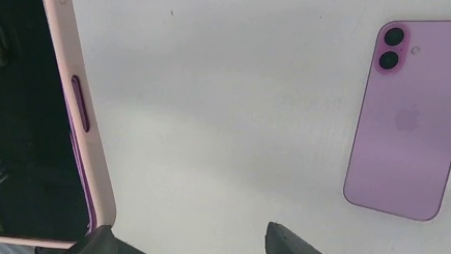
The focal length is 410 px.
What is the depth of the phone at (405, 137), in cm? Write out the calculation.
Actual size ≈ 14.7 cm
Edges: (387, 213), (435, 21)
Size in pixels = √((435 - 387)² + (213 - 21)²) = 198 px
Depth = focal length · actual size / size in pixels = 410 · 14.7 / 198 = 30.4 cm
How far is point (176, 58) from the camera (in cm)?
44.0
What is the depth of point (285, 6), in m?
0.365
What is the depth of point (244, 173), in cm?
39.5
